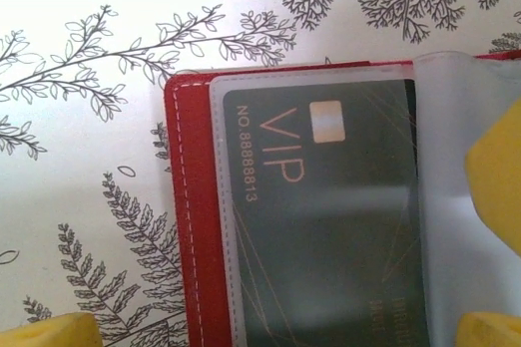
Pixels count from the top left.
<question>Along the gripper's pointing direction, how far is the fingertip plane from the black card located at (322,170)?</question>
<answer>Measured along the approach axis, the fingertips are short of the black card located at (322,170) by 2.3 cm.</answer>
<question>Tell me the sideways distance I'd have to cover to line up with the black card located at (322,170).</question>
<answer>Measured left/right from the fingertips, the black card located at (322,170) sits 0.8 cm right.</answer>
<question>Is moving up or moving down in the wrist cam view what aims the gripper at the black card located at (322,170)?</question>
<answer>Per the wrist feed, pointing the jaws at the black card located at (322,170) needs a move up.</answer>
